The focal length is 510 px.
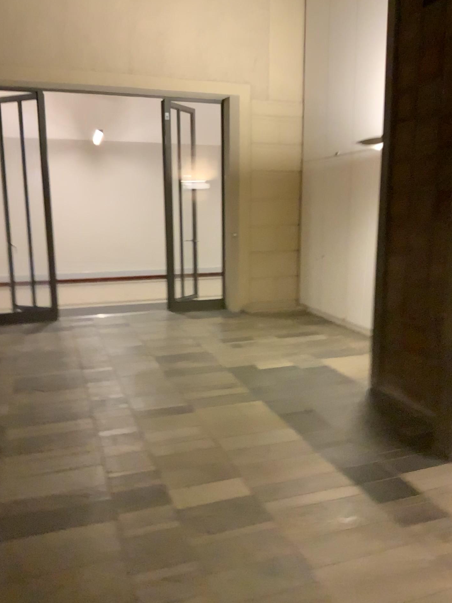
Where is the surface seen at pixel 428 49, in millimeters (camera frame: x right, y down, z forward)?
(1438, -1790, 3630)

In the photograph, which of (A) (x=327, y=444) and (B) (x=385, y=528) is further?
(A) (x=327, y=444)

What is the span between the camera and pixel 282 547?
2.40 metres

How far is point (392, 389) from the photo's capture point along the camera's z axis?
4.25 meters

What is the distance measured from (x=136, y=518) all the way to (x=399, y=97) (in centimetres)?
351

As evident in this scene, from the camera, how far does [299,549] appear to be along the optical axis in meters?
2.39

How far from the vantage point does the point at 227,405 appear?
409 cm

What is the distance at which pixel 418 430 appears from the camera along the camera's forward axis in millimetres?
3633

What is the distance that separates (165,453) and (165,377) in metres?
1.47

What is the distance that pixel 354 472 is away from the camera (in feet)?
10.1

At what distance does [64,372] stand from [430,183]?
141 inches

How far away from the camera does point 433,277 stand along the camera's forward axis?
3.66m

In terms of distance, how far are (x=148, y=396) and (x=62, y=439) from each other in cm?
91

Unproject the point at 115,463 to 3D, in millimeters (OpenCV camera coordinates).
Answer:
(-687, 1003, 3188)

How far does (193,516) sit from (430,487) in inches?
53.1

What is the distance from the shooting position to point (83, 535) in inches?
98.1

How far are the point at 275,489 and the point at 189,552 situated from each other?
0.69 metres

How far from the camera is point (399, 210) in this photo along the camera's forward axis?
13.2ft

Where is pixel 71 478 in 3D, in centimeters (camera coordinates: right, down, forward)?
(-91, 104, 303)
